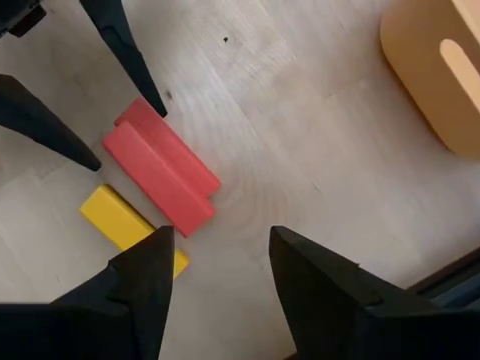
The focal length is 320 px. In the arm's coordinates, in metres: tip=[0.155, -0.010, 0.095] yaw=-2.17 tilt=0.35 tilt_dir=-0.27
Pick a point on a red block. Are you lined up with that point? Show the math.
Red block: pixel (187, 209)
Going straight down, the gripper lands at: (229, 206)
Error right in the image ≈ -0.024 m
Error up in the image ≈ 0.001 m
Image right, in the arm's axes = (cos(yaw), sin(yaw)) = (cos(-2.17), sin(-2.17)) = (-0.564, -0.826)
Image up, in the arm's axes = (-sin(yaw), cos(yaw)) = (0.826, -0.564)
Move = error right × image right + error up × image up = -0.024 × (-0.564, -0.826) + 0.001 × (0.826, -0.564) = (0.014, 0.019) m
Target = tip + move = (0.155, -0.010) + (0.014, 0.019) = (0.169, 0.009) m
Distance to move = √(0.014² + 0.019²) = 0.024 m
Lined up (within 0.02 m)? 0.024 ≥ 0.02, so no
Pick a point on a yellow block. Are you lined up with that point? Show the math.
Yellow block: pixel (111, 214)
Going straight down, the gripper lands at: (229, 206)
Error right in the image ≈ -0.072 m
Error up in the image ≈ -0.004 m
Image right, in the arm's axes = (cos(yaw), sin(yaw)) = (cos(-2.17), sin(-2.17)) = (-0.564, -0.826)
Image up, in the arm's axes = (-sin(yaw), cos(yaw)) = (0.826, -0.564)
Move = error right × image right + error up × image up = -0.072 × (-0.564, -0.826) + (-0.004) × (0.826, -0.564) = (0.037, 0.062) m
Target = tip + move = (0.155, -0.010) + (0.037, 0.062) = (0.192, 0.052) m
Distance to move = √(0.037² + 0.062²) = 0.072 m
Lined up (within 0.02 m)? 0.072 ≥ 0.02, so no
